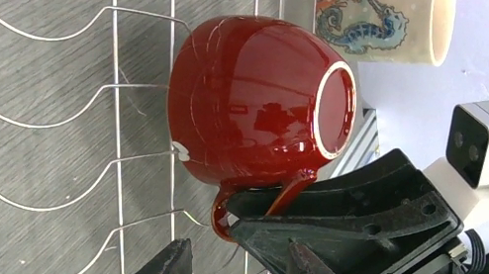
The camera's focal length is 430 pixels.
width of the red mug at (263, 80)? Answer: 10.5 centimeters
Distance of the handle at (304, 179) from the lens? Answer: 24.8 centimeters
